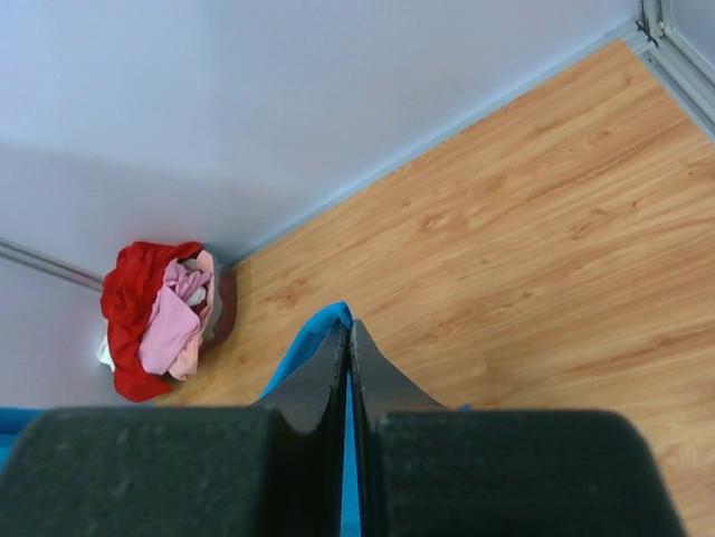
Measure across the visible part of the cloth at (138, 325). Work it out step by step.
True size ≈ 32.7 cm
Edges: (124, 396), (156, 244)
Size in pixels = √((156 − 124)² + (396 − 244)²) = 155 px
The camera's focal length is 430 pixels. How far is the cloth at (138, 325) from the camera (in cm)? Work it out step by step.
Depth = focal length × true size / size in pixels = 430 × 32.7 / 155 = 90.7 cm
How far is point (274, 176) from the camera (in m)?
0.84
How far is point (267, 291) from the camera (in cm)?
89.4
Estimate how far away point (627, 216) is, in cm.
53.4
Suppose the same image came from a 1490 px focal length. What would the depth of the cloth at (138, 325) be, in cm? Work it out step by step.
Depth = focal length × true size / size in pixels = 1490 × 32.7 / 155 = 314.3 cm
